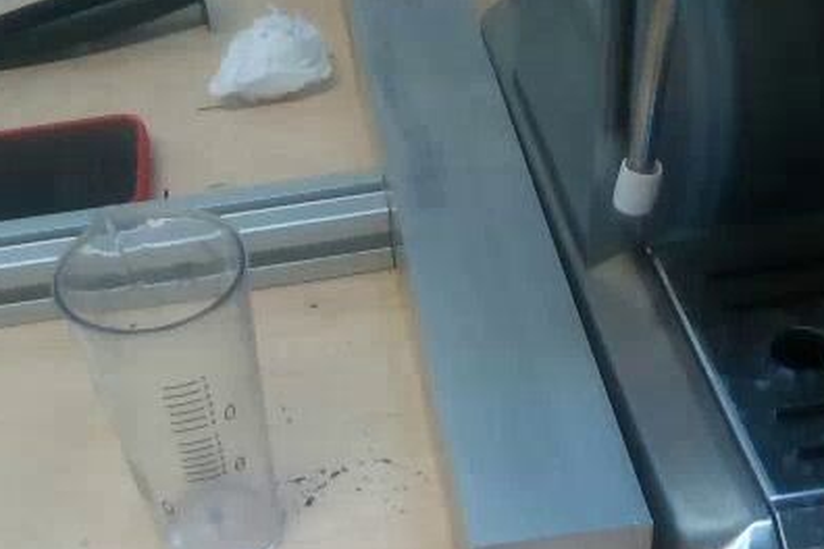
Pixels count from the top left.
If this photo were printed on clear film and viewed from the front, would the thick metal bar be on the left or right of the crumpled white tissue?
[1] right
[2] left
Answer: 1
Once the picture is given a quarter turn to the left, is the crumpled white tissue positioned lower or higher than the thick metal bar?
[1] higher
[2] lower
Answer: 2
